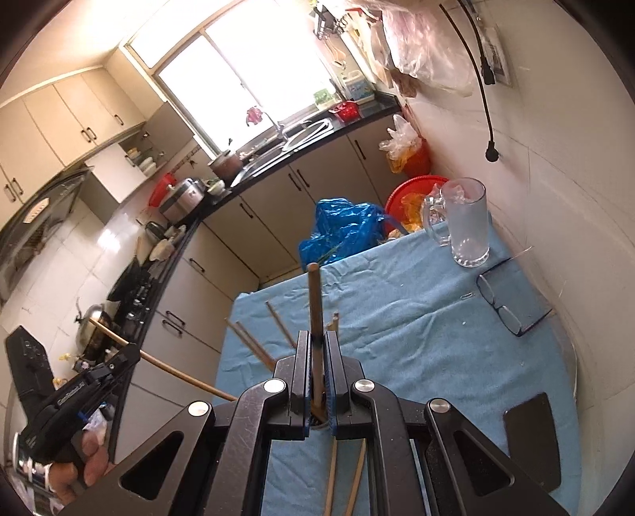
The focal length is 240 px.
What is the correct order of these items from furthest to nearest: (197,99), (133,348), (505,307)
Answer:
(197,99), (505,307), (133,348)

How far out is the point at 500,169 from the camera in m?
0.43

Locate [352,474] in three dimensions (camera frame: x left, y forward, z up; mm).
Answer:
(-59, 273, -302)

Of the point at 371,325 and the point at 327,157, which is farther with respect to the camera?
the point at 327,157

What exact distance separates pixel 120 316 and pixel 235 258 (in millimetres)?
943

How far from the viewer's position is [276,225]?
1575 mm

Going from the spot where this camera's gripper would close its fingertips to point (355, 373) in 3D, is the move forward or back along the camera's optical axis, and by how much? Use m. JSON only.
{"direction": "back", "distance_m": 0.042}

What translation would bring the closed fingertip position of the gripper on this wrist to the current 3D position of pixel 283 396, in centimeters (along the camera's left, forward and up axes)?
(1.1, -5.4, -0.5)

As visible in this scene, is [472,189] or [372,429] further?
[472,189]

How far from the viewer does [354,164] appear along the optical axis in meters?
1.26

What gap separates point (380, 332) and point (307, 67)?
180.1 centimetres

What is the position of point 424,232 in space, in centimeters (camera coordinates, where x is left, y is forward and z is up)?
(-25.0, 50.5, 9.5)

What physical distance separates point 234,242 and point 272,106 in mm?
1075

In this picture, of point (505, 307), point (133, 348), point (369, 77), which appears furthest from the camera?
point (369, 77)

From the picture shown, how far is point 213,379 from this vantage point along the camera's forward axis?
46.31 inches

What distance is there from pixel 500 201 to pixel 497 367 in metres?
0.49

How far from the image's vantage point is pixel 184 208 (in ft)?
4.66

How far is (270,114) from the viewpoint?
5.022 feet

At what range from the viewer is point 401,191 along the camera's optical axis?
2.699 ft

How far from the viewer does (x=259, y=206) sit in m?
1.46

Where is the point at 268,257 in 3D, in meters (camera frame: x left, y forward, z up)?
(0.331, 1.784, 0.123)

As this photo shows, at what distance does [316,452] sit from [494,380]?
300 mm

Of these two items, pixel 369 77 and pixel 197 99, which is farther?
pixel 197 99

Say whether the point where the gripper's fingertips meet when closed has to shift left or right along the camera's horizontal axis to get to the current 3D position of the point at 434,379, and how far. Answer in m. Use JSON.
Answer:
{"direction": "right", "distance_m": 0.183}

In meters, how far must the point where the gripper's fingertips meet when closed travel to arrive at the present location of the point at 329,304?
0.39

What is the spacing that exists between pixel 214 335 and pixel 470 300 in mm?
1318

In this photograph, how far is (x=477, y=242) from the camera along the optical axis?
35.4 cm
